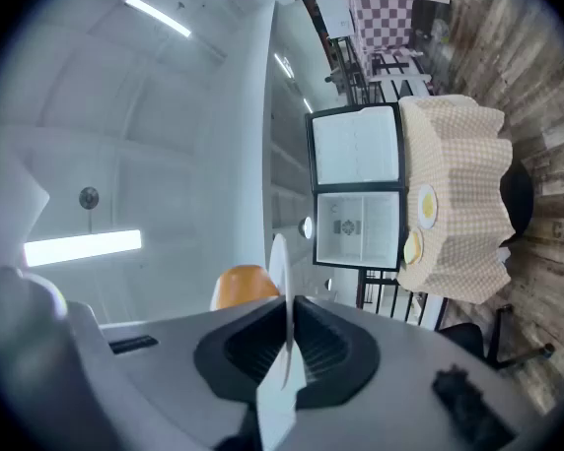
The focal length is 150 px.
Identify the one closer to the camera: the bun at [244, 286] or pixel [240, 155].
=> the bun at [244, 286]
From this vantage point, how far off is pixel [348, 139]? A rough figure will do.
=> 2 ft
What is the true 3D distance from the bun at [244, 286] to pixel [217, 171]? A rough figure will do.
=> 9 ft
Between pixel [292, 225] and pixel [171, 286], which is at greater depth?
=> pixel [292, 225]
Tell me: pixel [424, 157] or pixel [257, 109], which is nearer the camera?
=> pixel [424, 157]
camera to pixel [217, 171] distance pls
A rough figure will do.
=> 8 ft
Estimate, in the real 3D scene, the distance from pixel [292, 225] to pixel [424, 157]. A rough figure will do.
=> 15 ft
